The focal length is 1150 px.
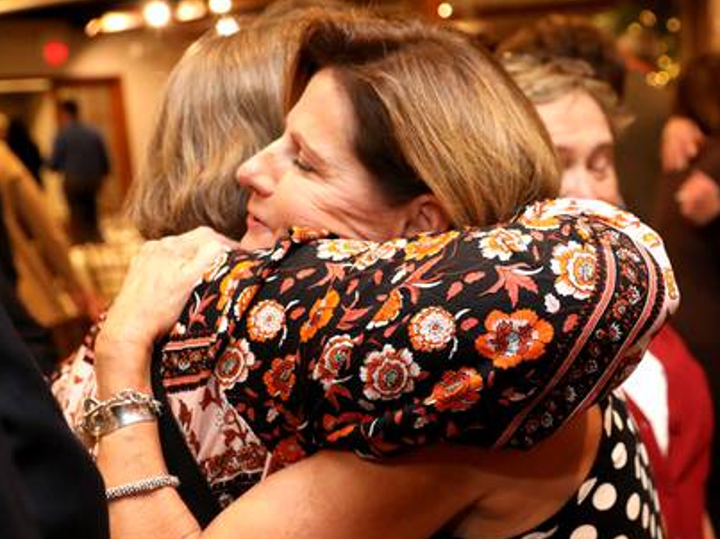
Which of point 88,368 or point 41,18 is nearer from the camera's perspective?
point 88,368

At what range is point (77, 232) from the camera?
527 inches

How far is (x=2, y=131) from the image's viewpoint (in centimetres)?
1395

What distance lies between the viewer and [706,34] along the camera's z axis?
13399 millimetres

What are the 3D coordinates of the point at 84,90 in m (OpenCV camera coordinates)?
(-3.70, -2.43, 16.43)

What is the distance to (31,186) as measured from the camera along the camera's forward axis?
4690 mm

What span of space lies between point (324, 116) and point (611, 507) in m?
0.43

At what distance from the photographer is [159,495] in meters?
0.92

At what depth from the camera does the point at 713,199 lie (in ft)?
10.5

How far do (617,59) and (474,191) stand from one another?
1409 millimetres

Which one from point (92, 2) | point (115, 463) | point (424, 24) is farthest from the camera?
point (92, 2)

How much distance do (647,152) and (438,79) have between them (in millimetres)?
2001

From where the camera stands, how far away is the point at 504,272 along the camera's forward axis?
801mm

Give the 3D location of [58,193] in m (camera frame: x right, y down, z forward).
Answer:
(-3.87, -0.96, 15.58)

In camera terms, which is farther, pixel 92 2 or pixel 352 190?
pixel 92 2

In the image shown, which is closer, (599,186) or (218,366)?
(218,366)

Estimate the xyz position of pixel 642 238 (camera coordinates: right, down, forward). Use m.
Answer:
(0.23, -0.03, 0.91)

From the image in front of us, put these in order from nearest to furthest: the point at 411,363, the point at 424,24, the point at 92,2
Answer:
the point at 411,363, the point at 424,24, the point at 92,2

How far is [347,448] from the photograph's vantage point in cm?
86

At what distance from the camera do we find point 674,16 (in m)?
14.4

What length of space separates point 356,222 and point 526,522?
12.4 inches

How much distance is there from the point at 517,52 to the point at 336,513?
134 centimetres

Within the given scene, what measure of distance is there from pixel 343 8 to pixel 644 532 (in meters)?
0.62
